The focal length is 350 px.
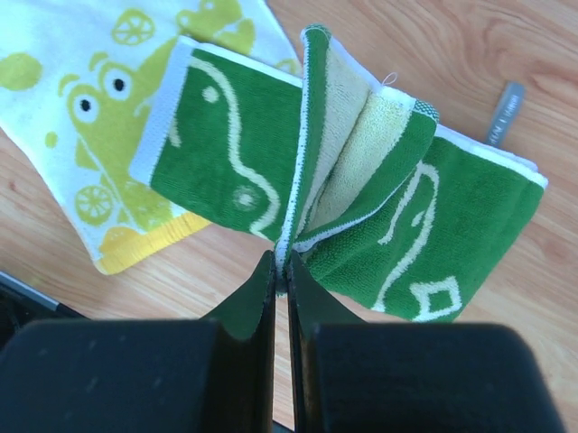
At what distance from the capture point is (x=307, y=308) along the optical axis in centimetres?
8.8

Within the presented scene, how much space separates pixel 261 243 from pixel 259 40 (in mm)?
155

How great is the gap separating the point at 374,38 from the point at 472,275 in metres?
0.18

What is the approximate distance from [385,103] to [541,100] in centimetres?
13.5

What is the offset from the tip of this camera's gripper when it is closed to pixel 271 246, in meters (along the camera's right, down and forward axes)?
(-0.010, 0.006, 0.141)

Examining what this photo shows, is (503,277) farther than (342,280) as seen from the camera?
Yes

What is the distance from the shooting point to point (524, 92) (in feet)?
0.78

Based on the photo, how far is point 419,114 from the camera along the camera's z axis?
190mm

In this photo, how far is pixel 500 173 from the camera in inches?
9.43

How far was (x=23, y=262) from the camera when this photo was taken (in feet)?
1.08

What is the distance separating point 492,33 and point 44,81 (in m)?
0.34

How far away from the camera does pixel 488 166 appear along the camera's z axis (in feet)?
0.79

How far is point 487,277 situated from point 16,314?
1.359ft

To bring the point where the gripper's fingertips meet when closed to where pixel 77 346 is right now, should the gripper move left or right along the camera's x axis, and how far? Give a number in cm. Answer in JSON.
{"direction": "left", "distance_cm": 1.8}

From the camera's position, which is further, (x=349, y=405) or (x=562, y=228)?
(x=562, y=228)

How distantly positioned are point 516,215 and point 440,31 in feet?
0.46

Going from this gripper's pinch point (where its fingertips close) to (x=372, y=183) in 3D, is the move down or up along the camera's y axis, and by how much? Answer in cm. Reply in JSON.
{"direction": "up", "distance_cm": 3.8}

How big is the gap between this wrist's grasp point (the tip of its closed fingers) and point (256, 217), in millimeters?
120

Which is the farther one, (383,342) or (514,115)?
(514,115)

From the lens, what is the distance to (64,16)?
26.8cm

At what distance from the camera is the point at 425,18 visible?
236mm

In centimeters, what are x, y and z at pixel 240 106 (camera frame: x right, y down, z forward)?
(-3.2, -7.9, 25.6)

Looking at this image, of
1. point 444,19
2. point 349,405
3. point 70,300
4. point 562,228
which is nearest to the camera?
point 349,405

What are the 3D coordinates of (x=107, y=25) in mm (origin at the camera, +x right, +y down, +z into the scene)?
(-137, -146, 267)

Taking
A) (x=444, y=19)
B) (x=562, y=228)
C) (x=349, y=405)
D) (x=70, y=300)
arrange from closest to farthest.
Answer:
1. (x=349, y=405)
2. (x=444, y=19)
3. (x=562, y=228)
4. (x=70, y=300)

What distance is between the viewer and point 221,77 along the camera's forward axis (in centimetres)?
25.3

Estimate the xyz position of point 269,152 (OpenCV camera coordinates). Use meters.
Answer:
(-0.011, -0.046, 0.260)
